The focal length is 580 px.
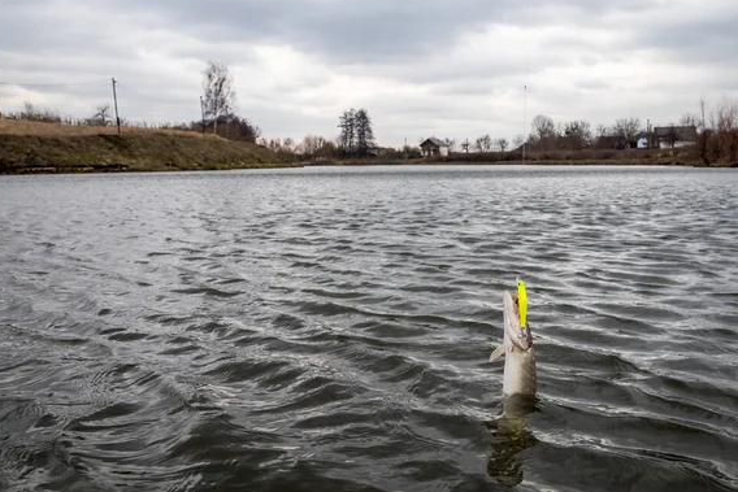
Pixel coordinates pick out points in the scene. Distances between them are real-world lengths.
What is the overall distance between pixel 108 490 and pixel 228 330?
10.8ft

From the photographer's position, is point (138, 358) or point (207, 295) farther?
point (207, 295)

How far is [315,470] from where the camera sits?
142 inches

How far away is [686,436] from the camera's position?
13.1ft

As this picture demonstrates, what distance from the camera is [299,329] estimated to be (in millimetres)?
6658

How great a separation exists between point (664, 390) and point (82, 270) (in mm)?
9257

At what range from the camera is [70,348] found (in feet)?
19.6

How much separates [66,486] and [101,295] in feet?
17.6

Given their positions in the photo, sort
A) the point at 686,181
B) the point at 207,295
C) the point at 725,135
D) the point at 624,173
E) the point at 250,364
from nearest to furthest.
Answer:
the point at 250,364 → the point at 207,295 → the point at 686,181 → the point at 624,173 → the point at 725,135

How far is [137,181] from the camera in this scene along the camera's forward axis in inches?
1894

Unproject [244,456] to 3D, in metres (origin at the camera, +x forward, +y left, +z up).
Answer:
(3.81, 0.82, -1.38)

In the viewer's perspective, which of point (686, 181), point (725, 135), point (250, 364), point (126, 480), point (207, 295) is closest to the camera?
point (126, 480)

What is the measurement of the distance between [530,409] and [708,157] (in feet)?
259

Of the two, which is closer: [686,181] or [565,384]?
[565,384]

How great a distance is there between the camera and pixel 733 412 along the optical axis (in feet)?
14.2

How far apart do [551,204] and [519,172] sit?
4370cm

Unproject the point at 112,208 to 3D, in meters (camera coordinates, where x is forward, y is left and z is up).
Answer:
(23.12, 10.32, 1.52)

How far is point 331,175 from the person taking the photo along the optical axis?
6242cm

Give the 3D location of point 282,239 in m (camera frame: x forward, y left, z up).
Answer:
(14.06, 2.10, 0.16)

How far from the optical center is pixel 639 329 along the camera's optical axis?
6412 millimetres

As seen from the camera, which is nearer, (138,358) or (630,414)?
(630,414)

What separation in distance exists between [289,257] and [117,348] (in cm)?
560

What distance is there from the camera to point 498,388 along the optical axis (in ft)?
15.9
